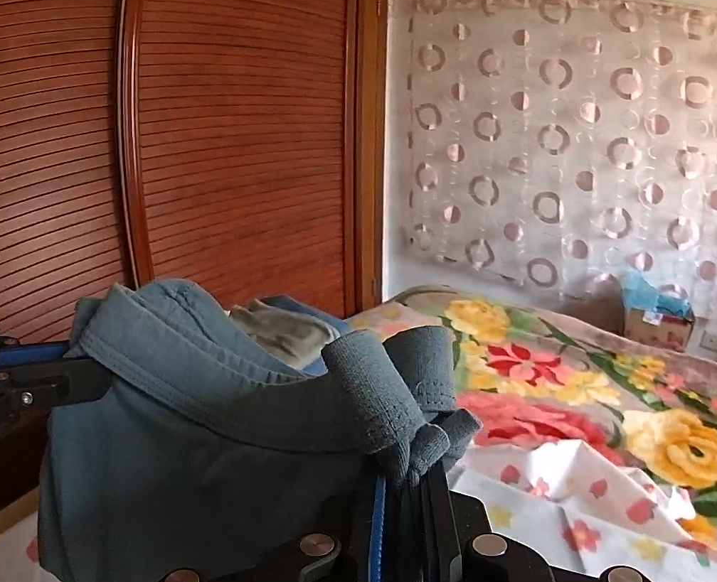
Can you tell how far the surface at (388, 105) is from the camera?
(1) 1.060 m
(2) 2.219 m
2
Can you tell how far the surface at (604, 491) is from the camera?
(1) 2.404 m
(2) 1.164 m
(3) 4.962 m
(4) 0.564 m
4
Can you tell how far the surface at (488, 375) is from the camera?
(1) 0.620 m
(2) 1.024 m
2
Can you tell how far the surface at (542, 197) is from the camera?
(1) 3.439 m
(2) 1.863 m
2
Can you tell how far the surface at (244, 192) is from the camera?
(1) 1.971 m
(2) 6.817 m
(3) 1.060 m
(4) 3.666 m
3
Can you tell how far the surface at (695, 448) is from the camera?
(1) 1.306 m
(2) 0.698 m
2
